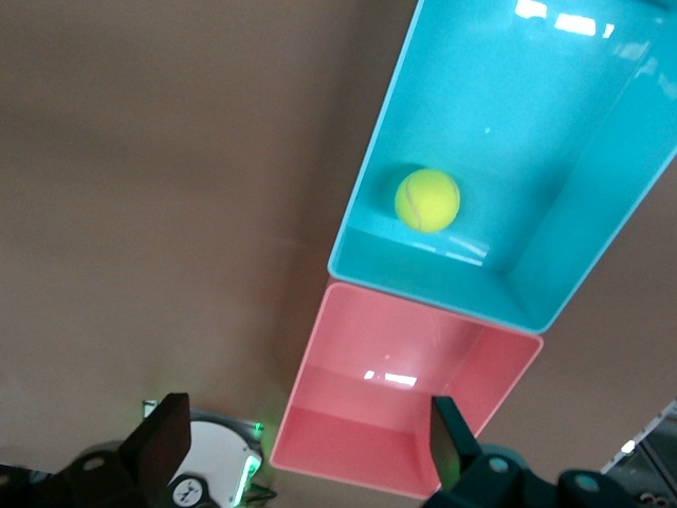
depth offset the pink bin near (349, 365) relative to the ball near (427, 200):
0.19 m
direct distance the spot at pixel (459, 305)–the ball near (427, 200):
0.11 m
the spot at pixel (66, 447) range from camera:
0.72 m
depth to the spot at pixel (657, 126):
0.35 m
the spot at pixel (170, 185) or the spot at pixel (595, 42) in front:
The spot at pixel (595, 42)
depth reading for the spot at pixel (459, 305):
0.42 m
